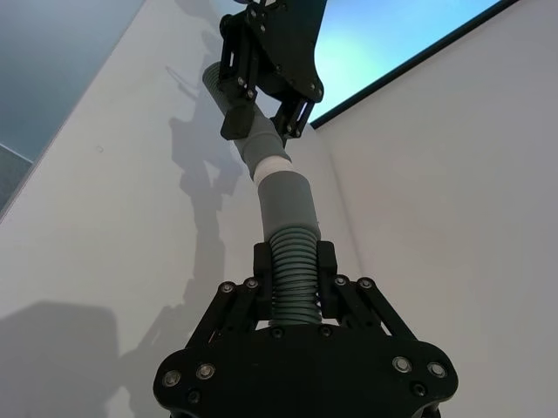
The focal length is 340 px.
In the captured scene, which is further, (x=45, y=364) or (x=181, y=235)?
(x=181, y=235)

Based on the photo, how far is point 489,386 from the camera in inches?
16.59

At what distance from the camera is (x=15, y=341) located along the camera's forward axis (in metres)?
0.15

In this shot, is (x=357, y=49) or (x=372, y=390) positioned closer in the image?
(x=372, y=390)

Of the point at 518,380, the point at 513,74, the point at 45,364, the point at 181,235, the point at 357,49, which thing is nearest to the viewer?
the point at 45,364

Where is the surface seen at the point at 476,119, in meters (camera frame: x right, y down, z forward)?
(0.350, -0.160, 0.607)

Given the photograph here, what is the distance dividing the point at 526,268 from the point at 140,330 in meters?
0.48

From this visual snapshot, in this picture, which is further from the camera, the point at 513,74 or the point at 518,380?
the point at 513,74

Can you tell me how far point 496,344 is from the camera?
0.44 meters

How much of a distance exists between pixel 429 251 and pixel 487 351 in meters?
0.17

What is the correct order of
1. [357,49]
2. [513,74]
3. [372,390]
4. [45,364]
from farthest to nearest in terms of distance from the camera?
1. [357,49]
2. [513,74]
3. [45,364]
4. [372,390]

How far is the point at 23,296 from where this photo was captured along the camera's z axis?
6.22 inches

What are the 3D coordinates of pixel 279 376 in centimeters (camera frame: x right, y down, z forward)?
(0.0, 5.1, 10.4)

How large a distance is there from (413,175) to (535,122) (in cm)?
20.1

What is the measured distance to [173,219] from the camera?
10.38 inches

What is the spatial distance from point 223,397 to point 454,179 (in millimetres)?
588

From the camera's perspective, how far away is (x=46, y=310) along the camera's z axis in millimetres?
162

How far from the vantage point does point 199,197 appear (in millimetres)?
300

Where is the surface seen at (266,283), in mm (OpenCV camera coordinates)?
(-6, 33, 150)

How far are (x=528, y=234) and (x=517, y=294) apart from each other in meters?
0.09

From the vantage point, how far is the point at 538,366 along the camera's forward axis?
0.40 metres

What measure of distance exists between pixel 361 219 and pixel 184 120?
43.6 centimetres

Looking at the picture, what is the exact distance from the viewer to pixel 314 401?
0.10m
